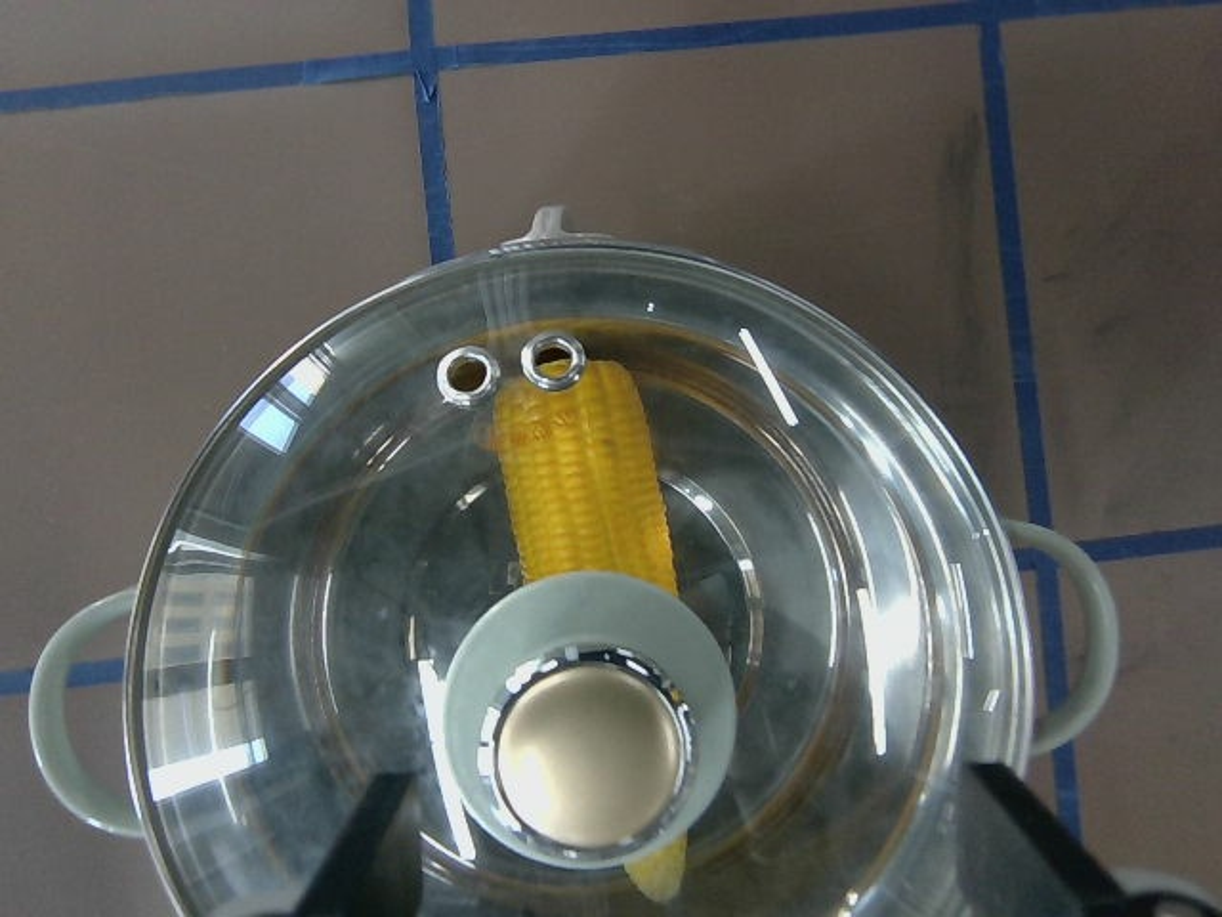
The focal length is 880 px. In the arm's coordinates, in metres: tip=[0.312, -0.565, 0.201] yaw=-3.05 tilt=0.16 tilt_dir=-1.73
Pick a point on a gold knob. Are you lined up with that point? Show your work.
Gold knob: pixel (589, 761)
Spot straight below the gripper: (672, 757)
Error right in the image ≈ -0.017 m
Error up in the image ≈ 0.000 m
Image right, in the arm's axes = (cos(yaw), sin(yaw)) = (cos(-3.05), sin(-3.05)) = (-0.996, -0.091)
Image up, in the arm's axes = (-sin(yaw), cos(yaw)) = (0.091, -0.996)
Move = error right * image right + error up * image up = -0.017 * (-0.996, -0.091) + 0.000 * (0.091, -0.996) = (0.017, 0.002) m
New position = tip + move = (0.312, -0.565) + (0.017, 0.002) = (0.329, -0.563) m
Distance to move = sqrt(0.017^2 + 0.002^2) = 0.017 m
Lined up (within 0.02 m)? 0.017 < 0.02, so yes
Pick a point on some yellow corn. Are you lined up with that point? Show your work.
Yellow corn: pixel (573, 478)
Spot straight below the gripper: (672, 757)
Error right in the image ≈ -0.021 m
Error up in the image ≈ 0.059 m
Image right, in the arm's axes = (cos(yaw), sin(yaw)) = (cos(-3.05), sin(-3.05)) = (-0.996, -0.091)
Image up, in the arm's axes = (-sin(yaw), cos(yaw)) = (0.091, -0.996)
Move = error right * image right + error up * image up = -0.021 * (-0.996, -0.091) + 0.059 * (0.091, -0.996) = (0.026, -0.057) m
New position = tip + move = (0.312, -0.565) + (0.026, -0.057) = (0.338, -0.622) m
Distance to move = sqrt(0.026^2 + (-0.057)^2) = 0.063 m
Lined up (within 0.02 m)? 0.063 >= 0.02, so no
